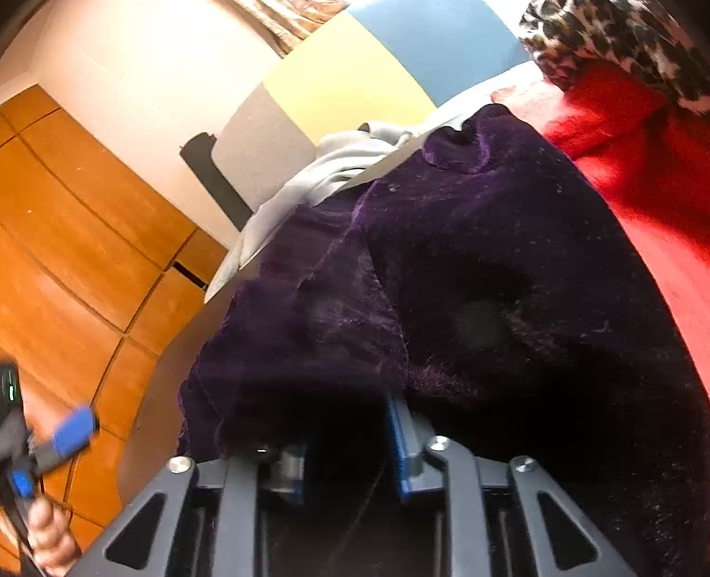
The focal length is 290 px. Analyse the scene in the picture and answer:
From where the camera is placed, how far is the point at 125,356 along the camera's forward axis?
844 mm

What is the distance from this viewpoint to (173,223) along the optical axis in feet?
4.175

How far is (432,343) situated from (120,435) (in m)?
1.194

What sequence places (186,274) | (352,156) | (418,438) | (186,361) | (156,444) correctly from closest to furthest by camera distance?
1. (418,438)
2. (156,444)
3. (186,361)
4. (352,156)
5. (186,274)

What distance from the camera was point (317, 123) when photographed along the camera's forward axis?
31.60 inches

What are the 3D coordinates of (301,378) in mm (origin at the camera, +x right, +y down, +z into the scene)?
(-16, 28, 84)

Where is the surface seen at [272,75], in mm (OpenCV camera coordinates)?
(-270, -727, 749)

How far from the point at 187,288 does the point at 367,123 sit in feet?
3.449

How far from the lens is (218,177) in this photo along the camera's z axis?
3.449ft

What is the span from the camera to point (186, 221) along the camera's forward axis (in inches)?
52.92

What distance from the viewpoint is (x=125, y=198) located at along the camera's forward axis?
1.076 meters

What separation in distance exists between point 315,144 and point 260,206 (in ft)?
1.102

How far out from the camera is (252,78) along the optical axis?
899mm

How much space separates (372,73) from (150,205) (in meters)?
1.245

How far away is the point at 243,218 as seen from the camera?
113.7 cm

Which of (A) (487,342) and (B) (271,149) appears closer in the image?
(A) (487,342)

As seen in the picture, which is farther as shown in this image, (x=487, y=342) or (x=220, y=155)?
(x=220, y=155)
